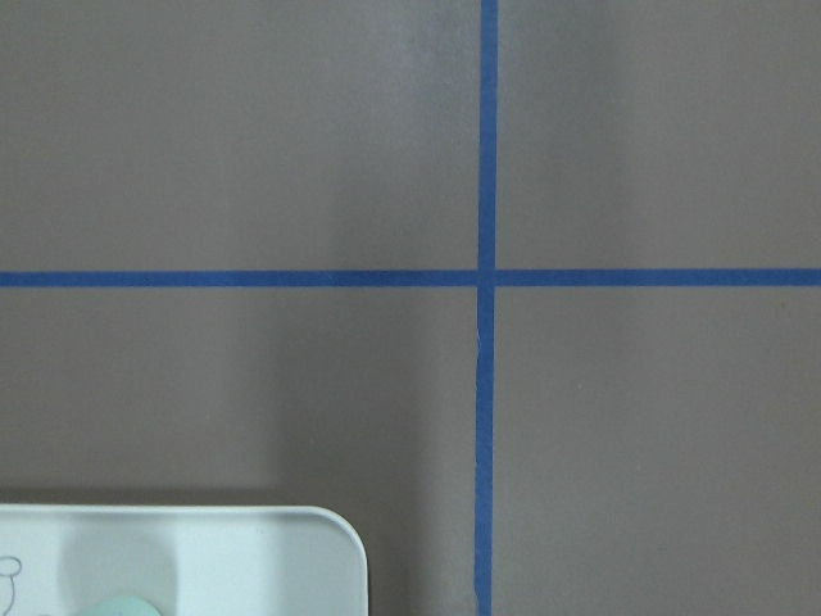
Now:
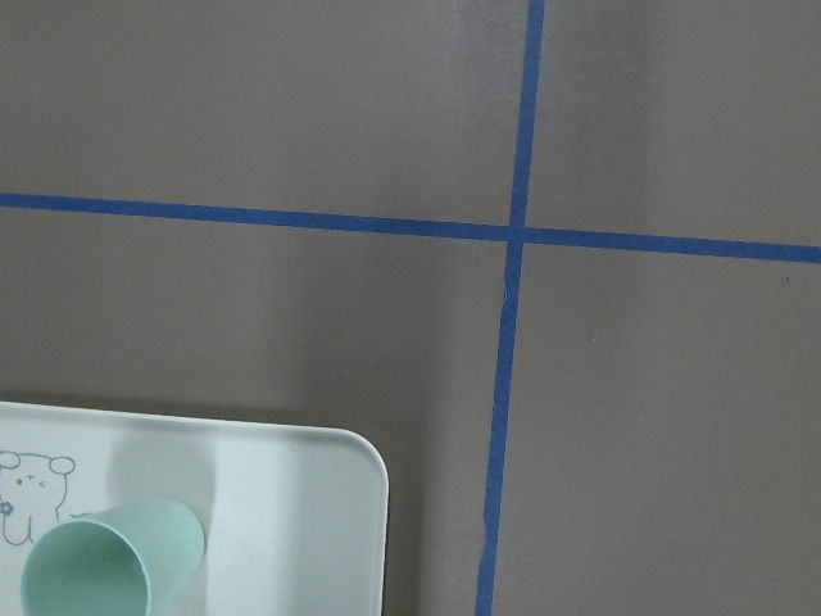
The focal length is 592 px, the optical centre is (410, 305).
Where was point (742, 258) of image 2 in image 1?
[730, 287]
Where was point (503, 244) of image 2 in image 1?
[473, 290]
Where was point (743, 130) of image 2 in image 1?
[720, 149]
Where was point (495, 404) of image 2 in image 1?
[478, 465]
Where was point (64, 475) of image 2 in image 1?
[10, 577]
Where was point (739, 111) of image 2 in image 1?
[715, 128]
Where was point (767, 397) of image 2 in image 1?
[770, 436]
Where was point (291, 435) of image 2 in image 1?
[257, 516]
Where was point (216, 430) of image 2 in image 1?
[173, 516]
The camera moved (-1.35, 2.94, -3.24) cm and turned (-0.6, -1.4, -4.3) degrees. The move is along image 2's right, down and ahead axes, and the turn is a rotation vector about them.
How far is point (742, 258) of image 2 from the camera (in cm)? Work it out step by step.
In image 1: (730, 287)
Lens distortion: small
With the camera's turn undone = (730, 287) rotated by (0.6, 1.4, 4.3) degrees = (750, 305)
Disparity in y = 305 - 258 = 47 px
Pixels from centre = 305 - 305 = 0 px
Depth = (focal length · move down - pixels from centre · move ahead) / disparity = (592 · 2.94 - 0 · (-3.24)) / 47 = (1740.48 - 0) / 47 = 1740.48 / 47 = 37.0 cm
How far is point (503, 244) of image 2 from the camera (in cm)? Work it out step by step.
In image 1: (473, 290)
Lens distortion: small
With the camera's turn undone = (473, 290) rotated by (0.6, 1.4, 4.3) degrees = (489, 289)
Disparity in y = 289 - 244 = 45 px
Pixels from centre = 289 - 305 = -16 px
Depth = (focal length · move down - pixels from centre · move ahead) / disparity = (592 · 2.94 - (-16) · (-3.24)) / 45 = (1740.48 - 51.84) / 45 = 1688.64 / 45 = 37.5 cm
